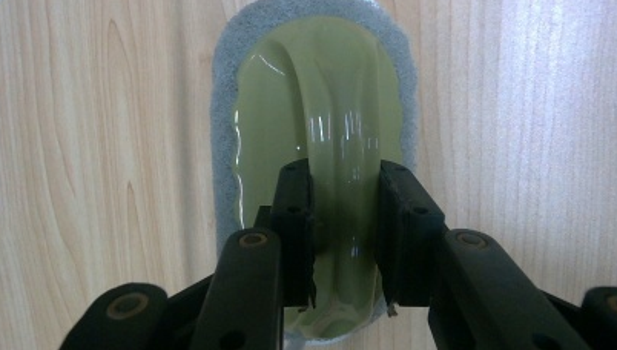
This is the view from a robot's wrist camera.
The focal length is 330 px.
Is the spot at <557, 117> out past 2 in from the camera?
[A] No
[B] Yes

B

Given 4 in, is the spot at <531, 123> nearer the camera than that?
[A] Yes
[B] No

B

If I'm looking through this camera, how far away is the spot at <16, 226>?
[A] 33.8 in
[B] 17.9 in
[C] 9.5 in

C

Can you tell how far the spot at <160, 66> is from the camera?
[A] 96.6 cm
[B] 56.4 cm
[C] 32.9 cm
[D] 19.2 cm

D

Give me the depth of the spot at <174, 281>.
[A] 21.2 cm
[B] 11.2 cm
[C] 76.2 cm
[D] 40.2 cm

A

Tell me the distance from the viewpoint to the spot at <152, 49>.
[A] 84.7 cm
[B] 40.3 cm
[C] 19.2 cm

C

